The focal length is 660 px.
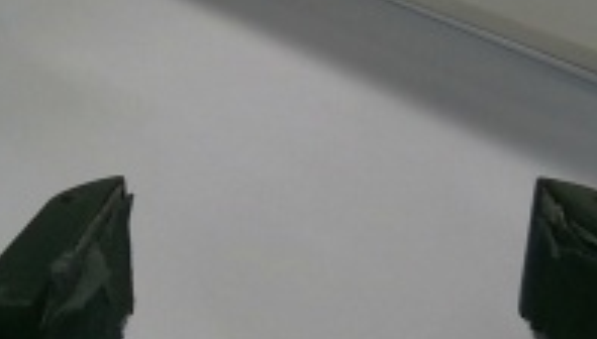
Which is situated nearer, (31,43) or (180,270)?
(180,270)

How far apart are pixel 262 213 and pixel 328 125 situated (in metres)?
0.047

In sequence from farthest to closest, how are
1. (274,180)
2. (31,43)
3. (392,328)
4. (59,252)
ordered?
1. (31,43)
2. (274,180)
3. (392,328)
4. (59,252)

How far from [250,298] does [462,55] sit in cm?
13.4

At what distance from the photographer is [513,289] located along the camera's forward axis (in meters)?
0.212

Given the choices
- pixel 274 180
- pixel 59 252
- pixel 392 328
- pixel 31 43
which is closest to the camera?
pixel 59 252

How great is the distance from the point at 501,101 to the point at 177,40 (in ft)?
0.471

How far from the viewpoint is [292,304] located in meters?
0.217

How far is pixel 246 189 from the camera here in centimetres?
24.7

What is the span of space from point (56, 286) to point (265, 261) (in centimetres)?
15.9

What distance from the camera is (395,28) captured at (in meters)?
0.289

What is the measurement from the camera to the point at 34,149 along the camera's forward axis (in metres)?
0.271

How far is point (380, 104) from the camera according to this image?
26.4 centimetres

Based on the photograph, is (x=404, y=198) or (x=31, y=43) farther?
(x=31, y=43)

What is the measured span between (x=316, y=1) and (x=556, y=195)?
0.764ft

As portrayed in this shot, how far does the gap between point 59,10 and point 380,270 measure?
21.0cm

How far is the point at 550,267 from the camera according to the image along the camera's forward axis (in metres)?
0.085

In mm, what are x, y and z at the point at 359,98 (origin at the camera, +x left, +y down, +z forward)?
(-24, -28, 268)

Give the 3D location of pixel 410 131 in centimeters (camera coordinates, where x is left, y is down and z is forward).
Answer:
(-4.2, -1.4, 25.4)

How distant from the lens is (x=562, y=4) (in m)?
0.269

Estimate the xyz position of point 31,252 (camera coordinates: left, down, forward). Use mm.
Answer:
(31, 10, 76)

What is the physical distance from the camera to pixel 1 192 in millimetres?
259

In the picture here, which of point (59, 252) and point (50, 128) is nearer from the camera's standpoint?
point (59, 252)
